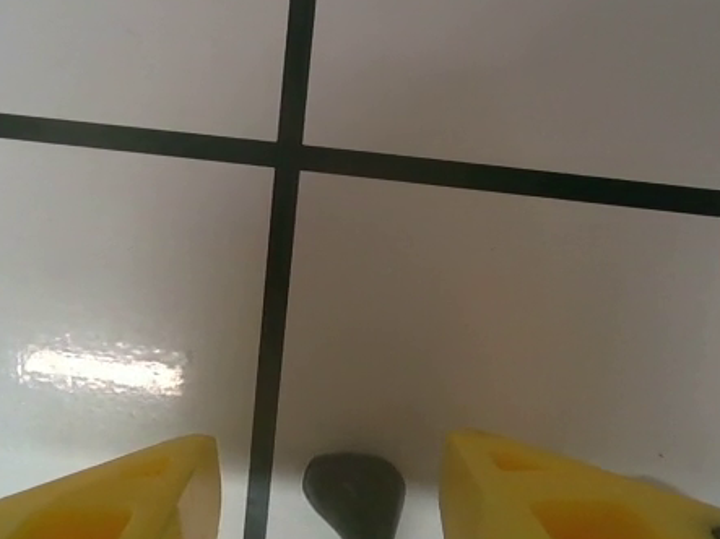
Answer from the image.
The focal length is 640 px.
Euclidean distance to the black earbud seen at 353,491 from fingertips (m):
0.013
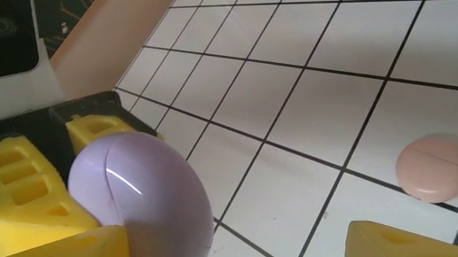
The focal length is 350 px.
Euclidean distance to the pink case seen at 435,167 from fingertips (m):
0.219
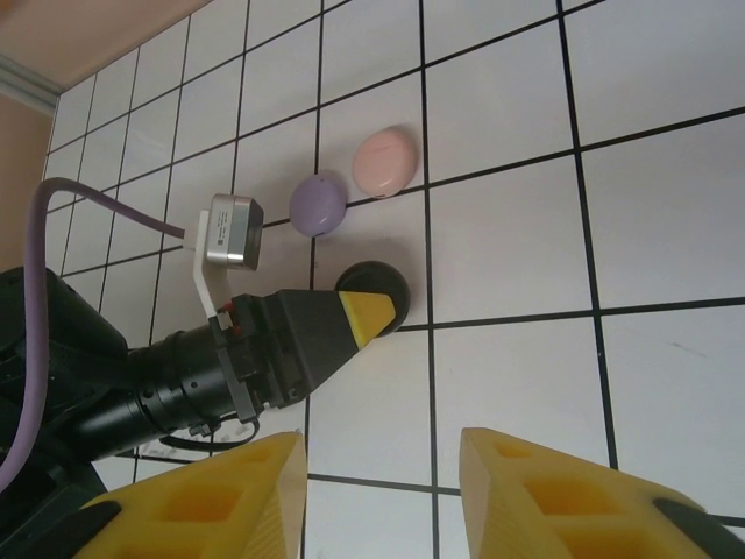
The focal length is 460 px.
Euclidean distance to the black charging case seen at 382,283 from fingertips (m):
0.200
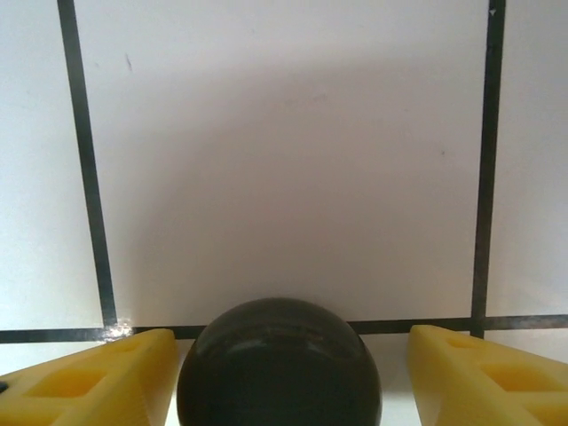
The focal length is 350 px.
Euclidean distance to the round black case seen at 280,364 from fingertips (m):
0.017
